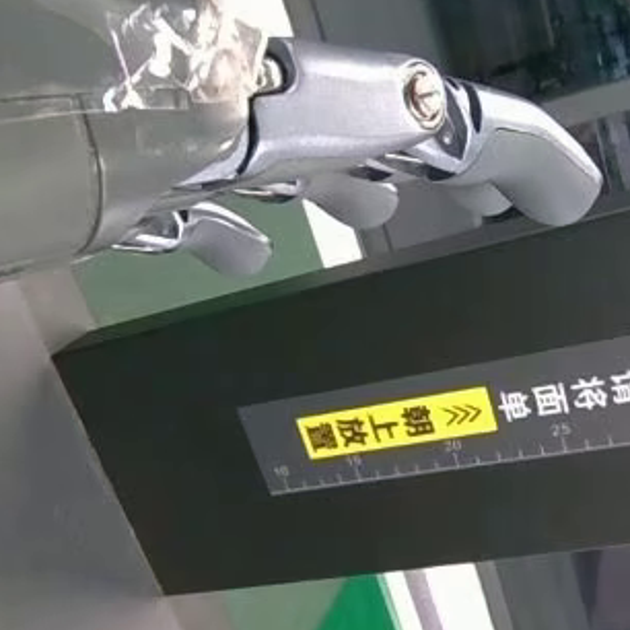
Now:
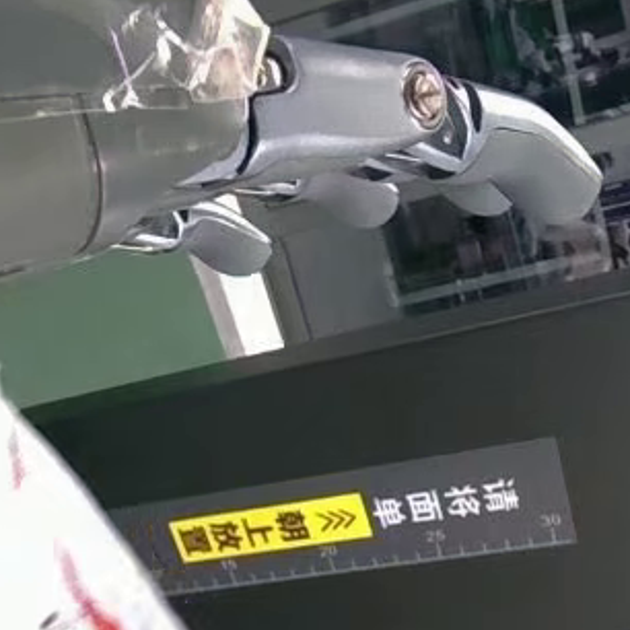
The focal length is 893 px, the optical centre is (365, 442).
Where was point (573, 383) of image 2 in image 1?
out of view
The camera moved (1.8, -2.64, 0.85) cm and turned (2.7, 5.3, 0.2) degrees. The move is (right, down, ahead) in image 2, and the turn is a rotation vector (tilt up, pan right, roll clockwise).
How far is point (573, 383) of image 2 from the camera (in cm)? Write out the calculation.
Same point in image 1: out of view, so can't triangulate
Depth: about 33.3 cm
